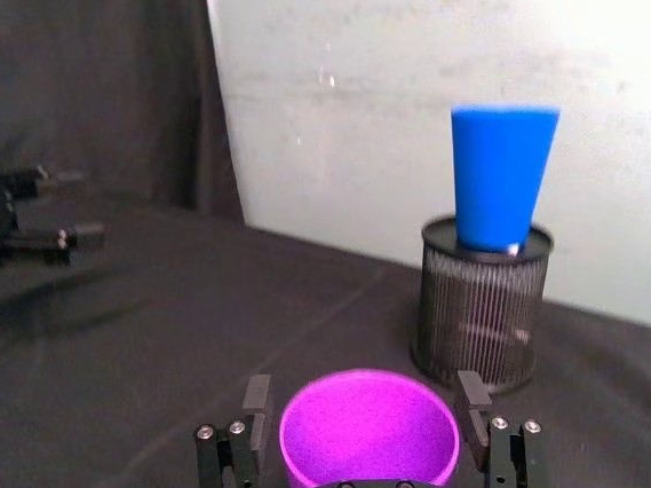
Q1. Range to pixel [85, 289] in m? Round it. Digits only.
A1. 0.45

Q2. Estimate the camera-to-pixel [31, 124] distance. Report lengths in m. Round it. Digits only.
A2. 0.72

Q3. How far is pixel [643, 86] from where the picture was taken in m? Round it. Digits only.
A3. 0.53

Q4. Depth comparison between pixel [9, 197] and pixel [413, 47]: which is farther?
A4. pixel [413, 47]

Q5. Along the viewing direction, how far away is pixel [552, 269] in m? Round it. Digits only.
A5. 0.67

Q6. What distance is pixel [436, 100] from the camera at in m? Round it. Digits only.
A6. 0.70

